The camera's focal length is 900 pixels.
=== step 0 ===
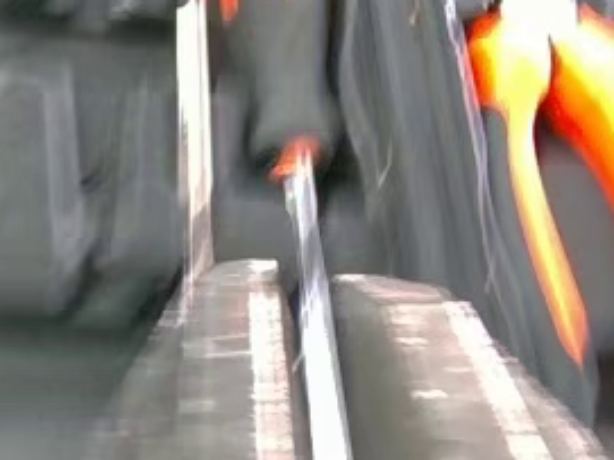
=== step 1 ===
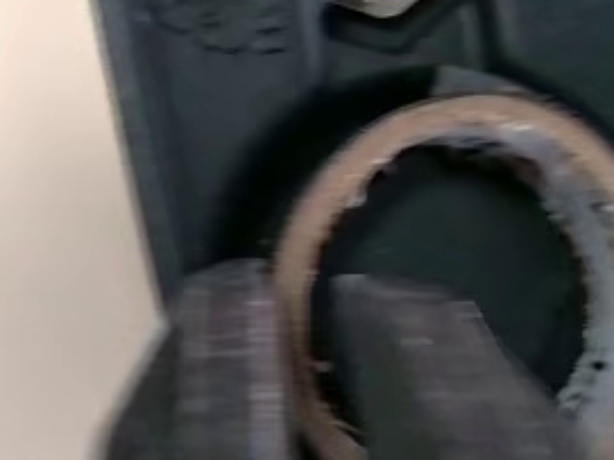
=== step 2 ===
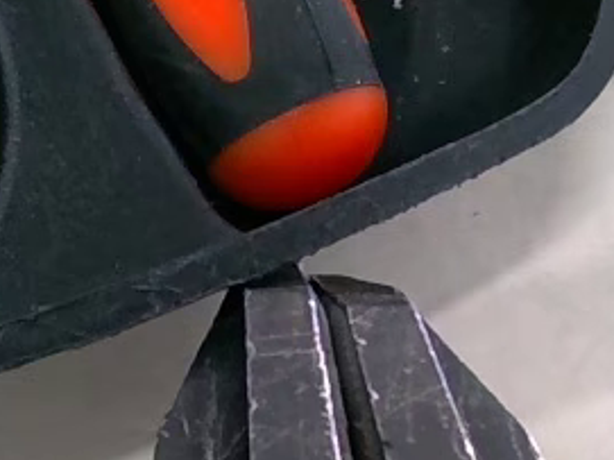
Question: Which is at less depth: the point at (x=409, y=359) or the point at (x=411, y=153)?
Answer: The point at (x=409, y=359).

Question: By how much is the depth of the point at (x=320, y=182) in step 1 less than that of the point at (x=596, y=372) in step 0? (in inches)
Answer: 2.9 in.

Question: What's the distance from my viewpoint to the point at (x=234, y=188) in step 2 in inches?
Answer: 4.1 in.

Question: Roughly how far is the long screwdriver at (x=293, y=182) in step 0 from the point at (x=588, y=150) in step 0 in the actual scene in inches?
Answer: 2.8 in.

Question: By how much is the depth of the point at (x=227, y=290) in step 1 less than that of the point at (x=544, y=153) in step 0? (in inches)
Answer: 4.7 in.

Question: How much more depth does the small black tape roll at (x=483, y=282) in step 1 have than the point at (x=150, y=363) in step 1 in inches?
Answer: 1.6 in.

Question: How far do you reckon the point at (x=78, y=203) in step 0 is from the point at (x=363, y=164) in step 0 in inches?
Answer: 2.4 in.

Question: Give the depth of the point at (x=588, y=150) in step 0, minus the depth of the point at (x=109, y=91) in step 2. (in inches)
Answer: 4.5 in.

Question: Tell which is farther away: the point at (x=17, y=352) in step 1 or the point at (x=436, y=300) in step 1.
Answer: The point at (x=17, y=352) in step 1.

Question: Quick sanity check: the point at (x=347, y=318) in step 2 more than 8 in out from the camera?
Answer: No.

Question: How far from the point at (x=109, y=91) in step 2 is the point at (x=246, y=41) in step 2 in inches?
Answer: 0.7 in.

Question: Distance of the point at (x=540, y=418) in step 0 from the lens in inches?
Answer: 2.7 in.

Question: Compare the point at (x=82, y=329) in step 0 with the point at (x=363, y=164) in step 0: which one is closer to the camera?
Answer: The point at (x=82, y=329) in step 0.

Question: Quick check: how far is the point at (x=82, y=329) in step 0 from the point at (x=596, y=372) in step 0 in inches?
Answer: 4.0 in.

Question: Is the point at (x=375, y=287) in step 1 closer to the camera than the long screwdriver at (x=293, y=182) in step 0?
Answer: Yes.

